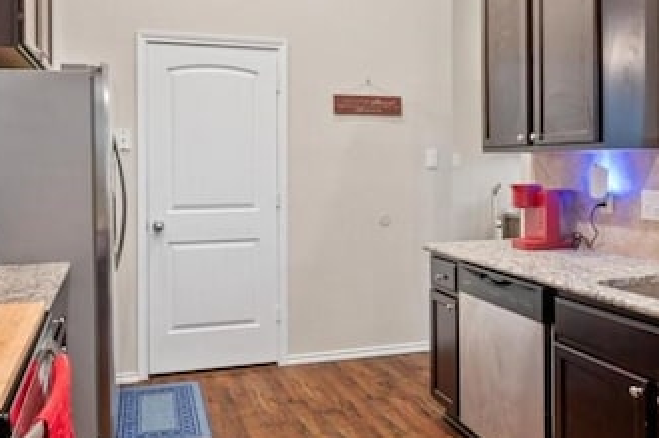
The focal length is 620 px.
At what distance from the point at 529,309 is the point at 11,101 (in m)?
2.37

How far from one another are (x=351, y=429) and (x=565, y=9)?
226cm

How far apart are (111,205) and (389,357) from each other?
2.33m

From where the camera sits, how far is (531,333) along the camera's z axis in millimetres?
2525

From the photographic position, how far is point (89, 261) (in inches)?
111

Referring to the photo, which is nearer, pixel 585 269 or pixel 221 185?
pixel 585 269

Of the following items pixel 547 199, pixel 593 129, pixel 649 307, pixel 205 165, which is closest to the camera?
pixel 649 307

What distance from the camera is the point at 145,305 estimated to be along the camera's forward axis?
12.8 feet

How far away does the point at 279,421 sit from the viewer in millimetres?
3367

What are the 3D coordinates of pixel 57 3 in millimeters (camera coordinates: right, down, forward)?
(-1644, -1306, 3583)

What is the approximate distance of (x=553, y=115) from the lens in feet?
9.12

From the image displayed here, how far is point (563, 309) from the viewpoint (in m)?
2.36

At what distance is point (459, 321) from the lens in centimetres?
303

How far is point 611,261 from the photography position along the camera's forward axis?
2.75 m

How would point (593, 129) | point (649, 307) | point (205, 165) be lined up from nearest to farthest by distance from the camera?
1. point (649, 307)
2. point (593, 129)
3. point (205, 165)

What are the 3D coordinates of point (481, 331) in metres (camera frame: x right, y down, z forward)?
(0.67, 0.49, 2.85)

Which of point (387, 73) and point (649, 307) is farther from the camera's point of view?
point (387, 73)

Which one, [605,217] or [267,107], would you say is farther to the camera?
[267,107]

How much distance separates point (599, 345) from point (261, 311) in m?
2.41

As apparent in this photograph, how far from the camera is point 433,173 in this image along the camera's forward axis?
14.6 ft

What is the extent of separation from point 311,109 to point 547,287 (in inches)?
85.9

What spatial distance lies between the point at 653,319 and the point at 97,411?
7.59 ft

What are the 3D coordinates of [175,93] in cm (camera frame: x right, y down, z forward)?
(-97, -80, 383)
